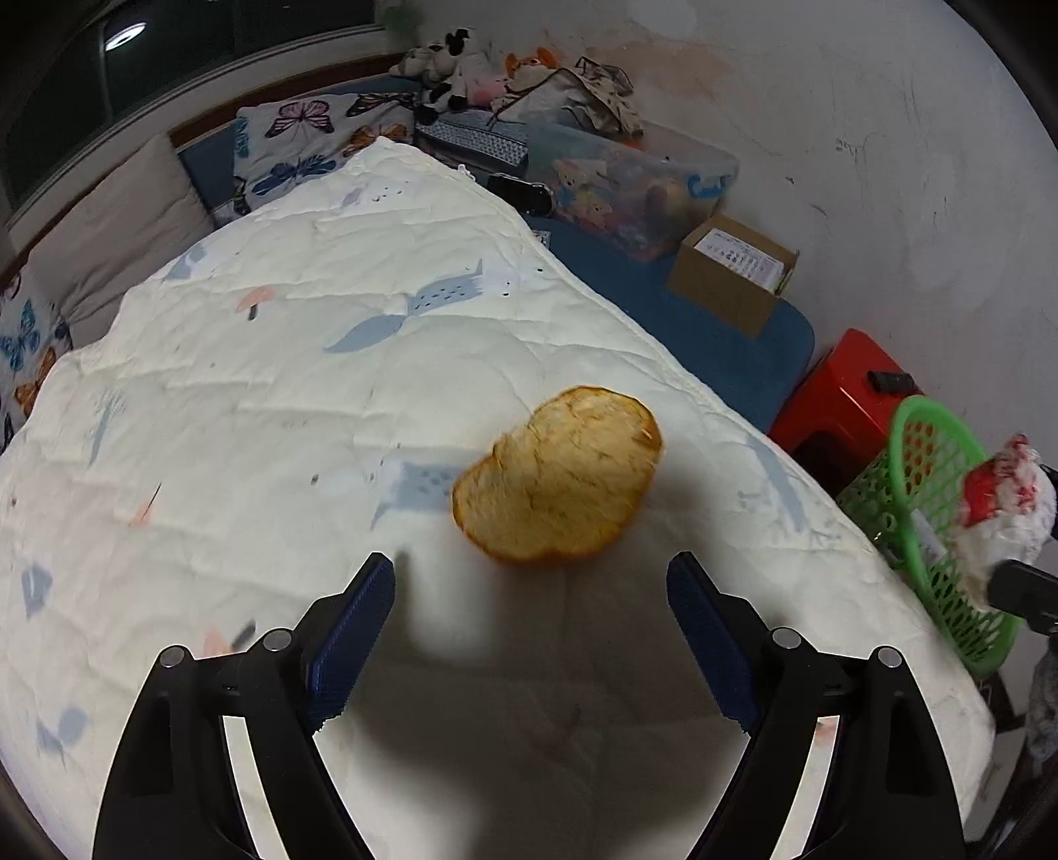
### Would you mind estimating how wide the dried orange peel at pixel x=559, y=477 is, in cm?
It's about 5.0 cm across.

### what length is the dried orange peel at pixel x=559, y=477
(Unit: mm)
Roughly 70 mm.

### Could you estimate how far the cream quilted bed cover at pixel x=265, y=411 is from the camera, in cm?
15.7 cm or so.

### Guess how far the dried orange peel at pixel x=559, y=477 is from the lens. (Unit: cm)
Close to 12.2 cm.

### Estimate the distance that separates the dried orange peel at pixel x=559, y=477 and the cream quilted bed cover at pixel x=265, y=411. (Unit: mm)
That's roughly 135 mm.

